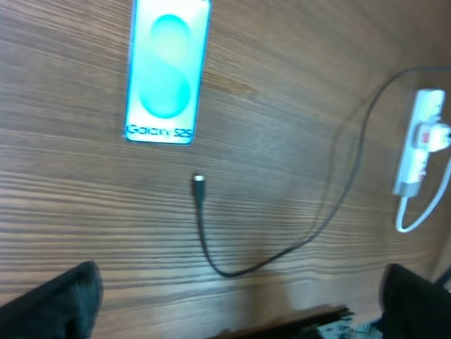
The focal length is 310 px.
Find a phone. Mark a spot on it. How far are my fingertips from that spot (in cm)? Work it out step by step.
Where the fingertips would meet: at (242, 278), depth ~ 9.5 cm
Phone: at (171, 22), depth ~ 27.6 cm
Forward = object depth - fingertip depth = 27.6 - 9.5 = 18.1 cm
Right of the fingertips ~ -6.7 cm
Down from the fingertips ~ -16.8 cm
Total distance = sqrt(forward**2 + right**2 + down**2) = sqrt(18.1**2 + (-6.7)**2 + (-16.8)**2) = 25.6 cm
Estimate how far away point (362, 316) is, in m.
0.687
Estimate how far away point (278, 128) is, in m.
0.391
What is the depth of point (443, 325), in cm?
6.8
